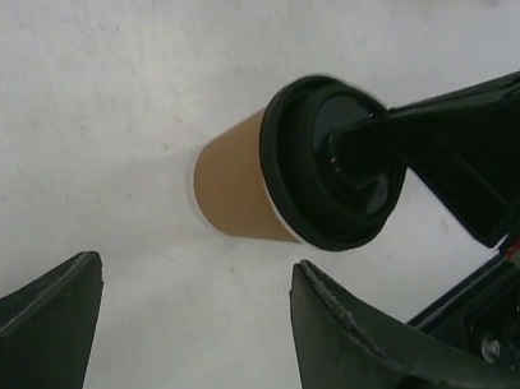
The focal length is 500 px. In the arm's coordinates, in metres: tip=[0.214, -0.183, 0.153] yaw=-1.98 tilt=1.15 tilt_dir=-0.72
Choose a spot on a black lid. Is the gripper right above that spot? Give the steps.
Black lid: at (334, 190)
Going straight down, the gripper lands at: (56, 276)
Offset right in the image ≈ 0.092 m
Offset up in the image ≈ 0.040 m
Image right, in the arm's axes = (cos(yaw), sin(yaw)) = (cos(-1.98), sin(-1.98)) = (-0.398, -0.917)
Image up, in the arm's axes = (-sin(yaw), cos(yaw)) = (0.917, -0.398)
Move = offset right · image right + offset up · image up = 0.092 · (-0.398, -0.917) + 0.040 · (0.917, -0.398) = (0.000, -0.100) m
Goal = tip + move = (0.214, -0.183) + (0.000, -0.100) = (0.214, -0.283) m
Distance to move = √(0.000² + (-0.100)²) = 0.100 m
Lined up (within 0.02 m)? 0.100 ≥ 0.02, so no
